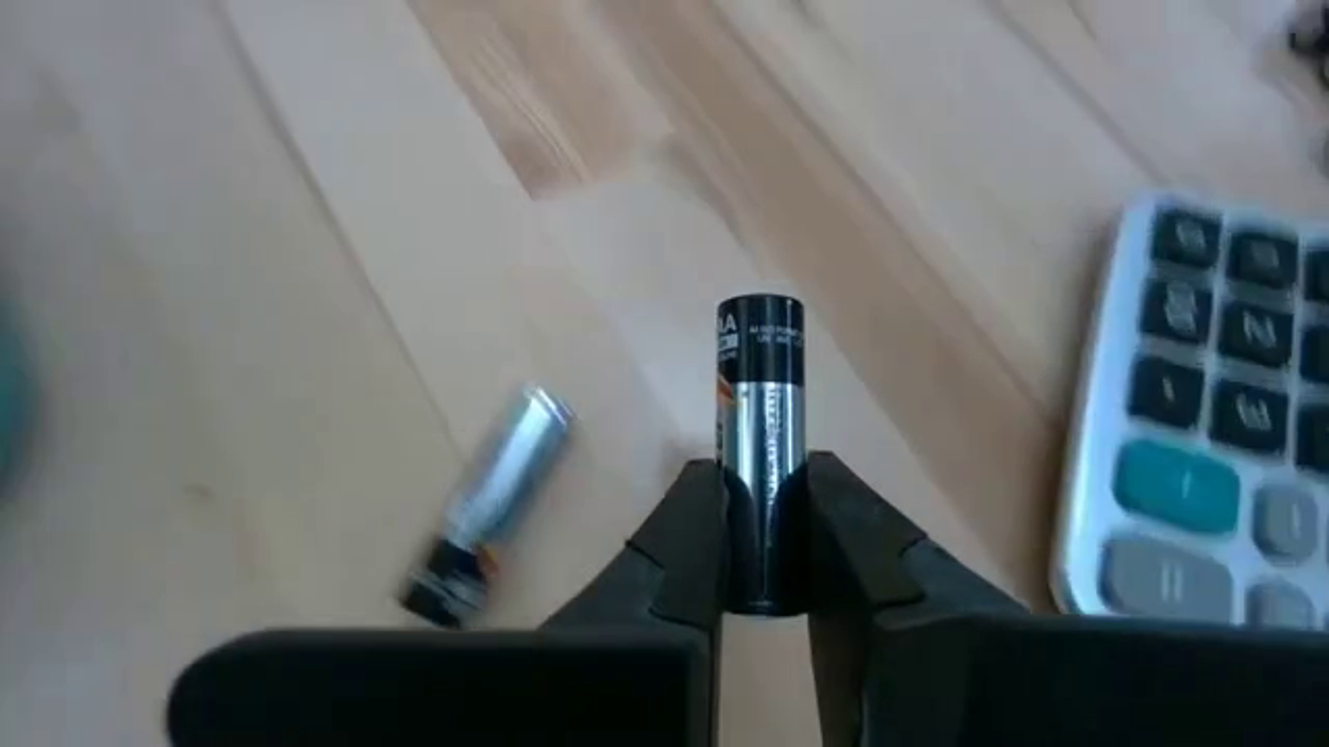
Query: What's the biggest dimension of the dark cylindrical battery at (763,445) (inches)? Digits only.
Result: 1.7
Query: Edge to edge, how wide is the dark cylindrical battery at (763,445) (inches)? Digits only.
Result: 0.5
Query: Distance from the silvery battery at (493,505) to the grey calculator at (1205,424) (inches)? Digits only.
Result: 6.0
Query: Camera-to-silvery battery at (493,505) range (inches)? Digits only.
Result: 5.4
